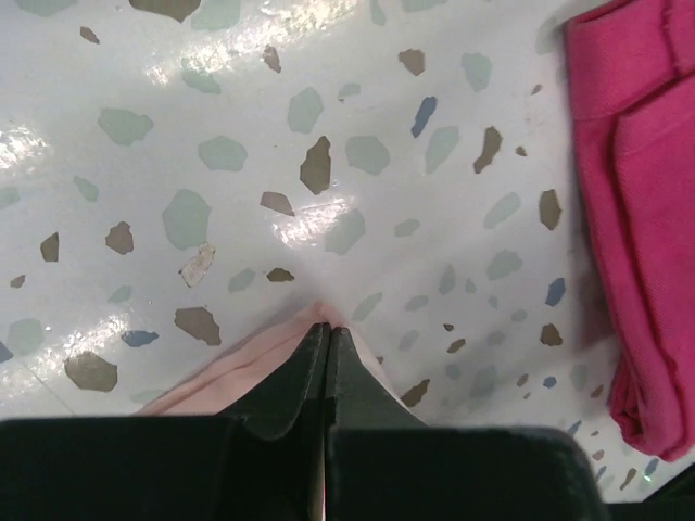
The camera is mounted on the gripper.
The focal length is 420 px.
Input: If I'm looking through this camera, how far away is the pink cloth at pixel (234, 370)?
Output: 17.0cm
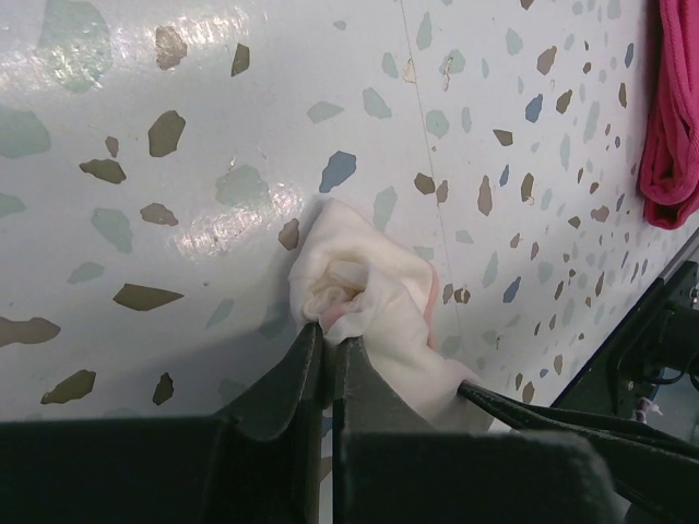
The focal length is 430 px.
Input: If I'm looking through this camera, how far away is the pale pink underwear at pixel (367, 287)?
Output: 14.3cm
